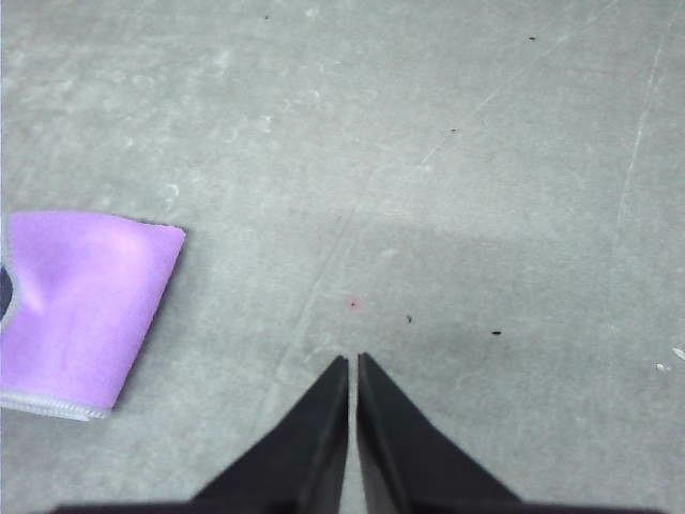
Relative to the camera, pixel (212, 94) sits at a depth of 39.6 centimetres.
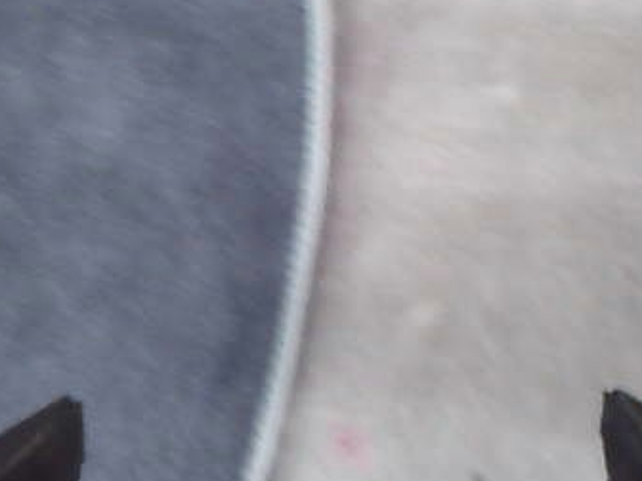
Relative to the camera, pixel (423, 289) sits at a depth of 24.9 centimetres.
